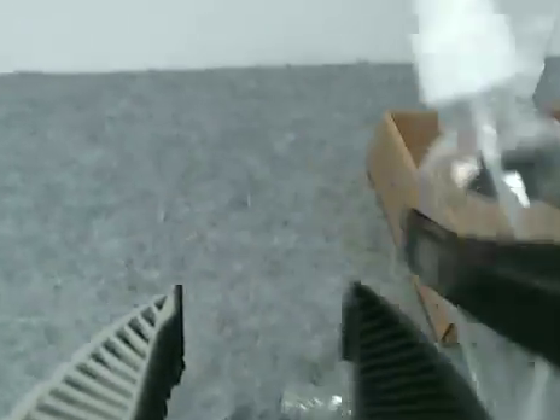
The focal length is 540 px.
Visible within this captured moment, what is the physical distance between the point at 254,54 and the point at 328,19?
71mm

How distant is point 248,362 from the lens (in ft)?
0.900

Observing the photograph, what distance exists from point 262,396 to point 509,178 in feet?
0.563

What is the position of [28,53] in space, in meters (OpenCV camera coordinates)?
(-0.208, -0.129, 0.439)

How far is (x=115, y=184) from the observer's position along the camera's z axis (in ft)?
1.131

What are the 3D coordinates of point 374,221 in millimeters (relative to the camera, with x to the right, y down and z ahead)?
(58, 7, 339)

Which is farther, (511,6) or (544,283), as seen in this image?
(511,6)

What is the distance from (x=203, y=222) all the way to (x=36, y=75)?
200mm

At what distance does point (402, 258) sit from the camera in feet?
1.053

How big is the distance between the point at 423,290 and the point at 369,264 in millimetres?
32

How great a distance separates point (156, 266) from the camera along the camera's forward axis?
306 millimetres

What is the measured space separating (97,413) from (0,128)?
13.54 inches

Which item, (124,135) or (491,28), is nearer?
(491,28)

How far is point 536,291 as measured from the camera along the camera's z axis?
0.111m

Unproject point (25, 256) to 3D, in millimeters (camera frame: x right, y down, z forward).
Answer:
(-145, 27, 303)

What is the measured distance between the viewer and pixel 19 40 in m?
0.432

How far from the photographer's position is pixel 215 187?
0.348 metres

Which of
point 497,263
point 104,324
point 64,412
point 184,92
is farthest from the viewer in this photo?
point 184,92

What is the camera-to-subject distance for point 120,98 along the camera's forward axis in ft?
1.315

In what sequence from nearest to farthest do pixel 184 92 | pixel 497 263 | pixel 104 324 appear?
1. pixel 497 263
2. pixel 104 324
3. pixel 184 92

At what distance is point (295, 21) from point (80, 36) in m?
0.181

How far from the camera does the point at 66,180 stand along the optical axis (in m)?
0.343

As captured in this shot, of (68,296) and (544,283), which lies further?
(68,296)
